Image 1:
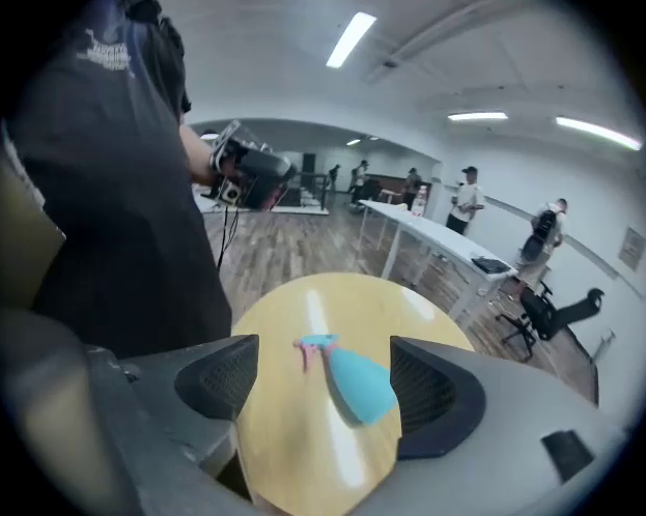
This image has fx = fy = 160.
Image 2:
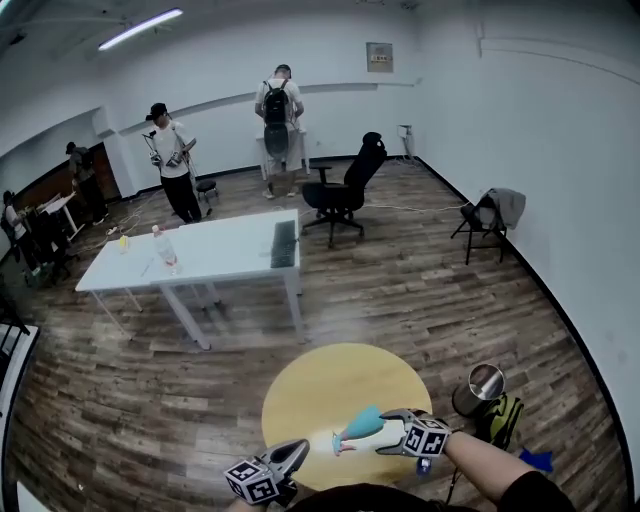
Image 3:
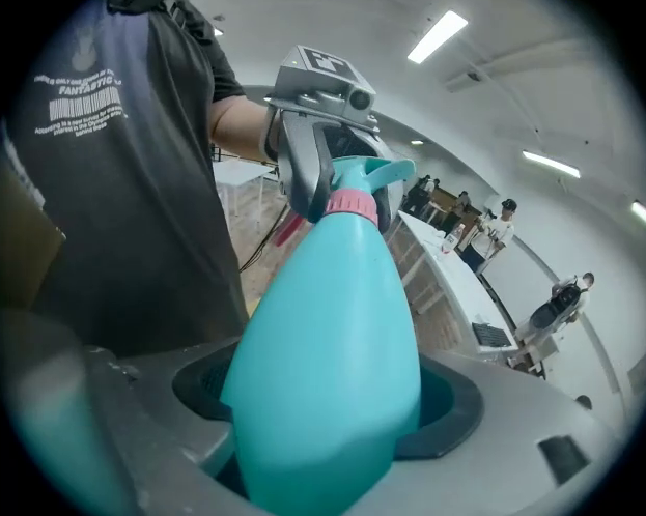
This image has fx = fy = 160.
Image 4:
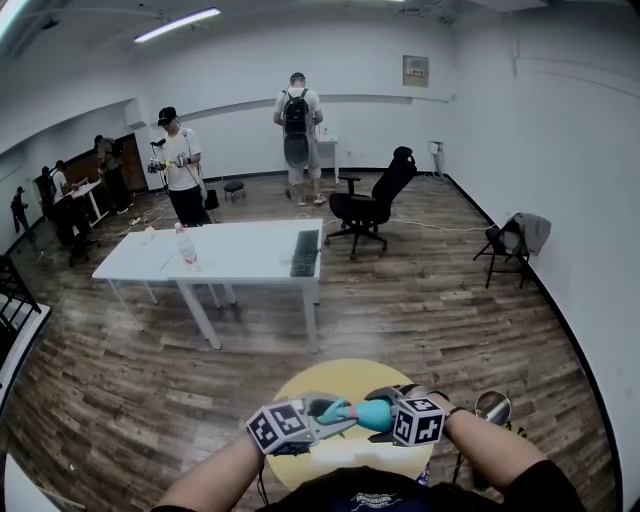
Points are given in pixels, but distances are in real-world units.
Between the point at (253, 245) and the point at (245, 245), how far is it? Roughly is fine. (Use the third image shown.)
0.1 meters or so.
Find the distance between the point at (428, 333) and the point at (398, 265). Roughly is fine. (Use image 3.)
Best guess: 1.2 meters.
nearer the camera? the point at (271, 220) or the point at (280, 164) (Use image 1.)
The point at (280, 164) is closer to the camera.
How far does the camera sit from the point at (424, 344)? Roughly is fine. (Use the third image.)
1.4 meters from the camera.
